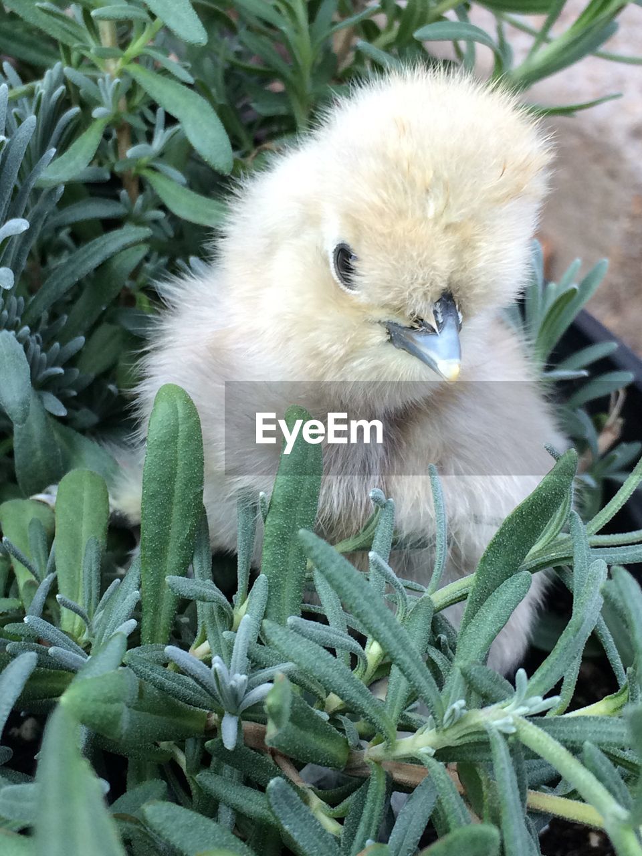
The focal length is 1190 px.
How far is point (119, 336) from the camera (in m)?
0.206
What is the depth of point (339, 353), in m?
0.176
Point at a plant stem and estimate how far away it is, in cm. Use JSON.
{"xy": [122, 125], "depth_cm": 19.9}
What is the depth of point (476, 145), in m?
0.163
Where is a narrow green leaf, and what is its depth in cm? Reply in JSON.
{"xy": [168, 504], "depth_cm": 14.9}
